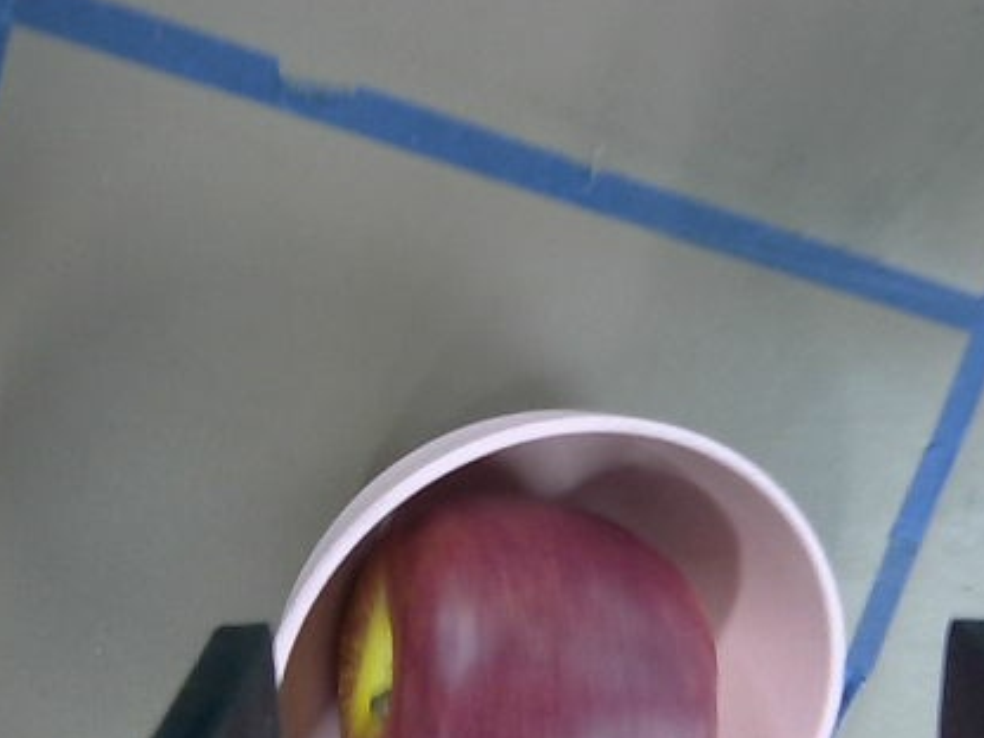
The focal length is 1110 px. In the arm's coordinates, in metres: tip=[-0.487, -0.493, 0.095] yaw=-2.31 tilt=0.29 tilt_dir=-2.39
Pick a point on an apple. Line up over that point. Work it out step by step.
Apple: pixel (531, 656)
Spot straight below the gripper: (493, 507)
Offset right in the image ≈ 0.004 m
Offset up in the image ≈ -0.026 m
Image right, in the arm's axes = (cos(yaw), sin(yaw)) = (cos(-2.31), sin(-2.31)) = (-0.674, -0.739)
Image up, in the arm's axes = (-sin(yaw), cos(yaw)) = (0.739, -0.674)
Move = offset right · image right + offset up · image up = 0.004 · (-0.674, -0.739) + (-0.026) · (0.739, -0.674) = (-0.022, 0.015) m
Goal = tip + move = (-0.487, -0.493) + (-0.022, 0.015) = (-0.509, -0.478) m
Length of the move = √((-0.022)² + 0.015²) = 0.027 m
Lined up already (within 0.02 m)? 0.027 ≥ 0.02, so no
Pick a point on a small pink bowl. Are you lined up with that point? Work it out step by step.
Small pink bowl: pixel (661, 478)
Spot straight below the gripper: (493, 507)
Offset right in the image ≈ 0.040 m
Offset up in the image ≈ -0.001 m
Image right, in the arm's axes = (cos(yaw), sin(yaw)) = (cos(-2.31), sin(-2.31)) = (-0.674, -0.739)
Image up, in the arm's axes = (-sin(yaw), cos(yaw)) = (0.739, -0.674)
Move = offset right · image right + offset up · image up = 0.040 · (-0.674, -0.739) + (-0.001) · (0.739, -0.674) = (-0.028, -0.029) m
Goal = tip + move = (-0.487, -0.493) + (-0.028, -0.029) = (-0.515, -0.522) m
Length of the move = √((-0.028)² + (-0.029)²) = 0.040 m
Lined up (within 0.02 m)? 0.040 ≥ 0.02, so no
